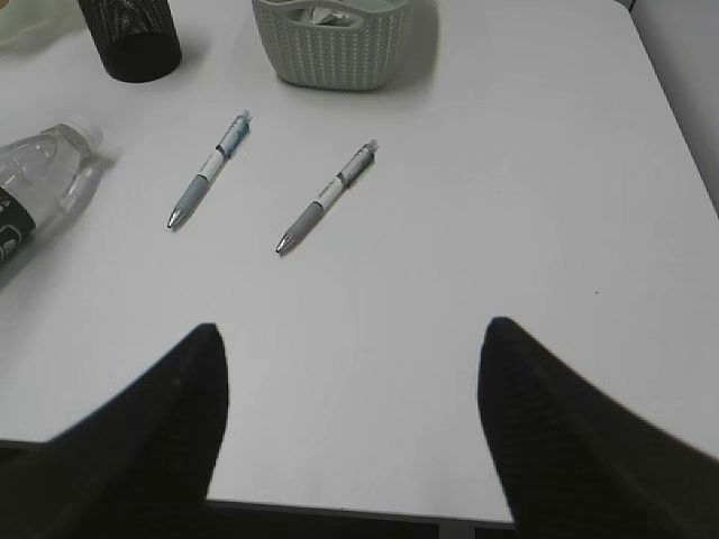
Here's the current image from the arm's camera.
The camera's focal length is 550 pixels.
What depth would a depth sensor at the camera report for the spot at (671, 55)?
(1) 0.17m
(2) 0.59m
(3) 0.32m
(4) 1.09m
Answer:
2
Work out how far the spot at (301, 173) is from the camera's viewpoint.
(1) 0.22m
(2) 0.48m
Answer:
2
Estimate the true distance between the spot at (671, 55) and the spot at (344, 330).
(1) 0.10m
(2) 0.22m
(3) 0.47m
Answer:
3
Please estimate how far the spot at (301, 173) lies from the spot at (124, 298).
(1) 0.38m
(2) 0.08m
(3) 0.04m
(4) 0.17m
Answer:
4
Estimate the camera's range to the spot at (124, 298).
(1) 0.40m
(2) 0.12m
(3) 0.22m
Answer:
1
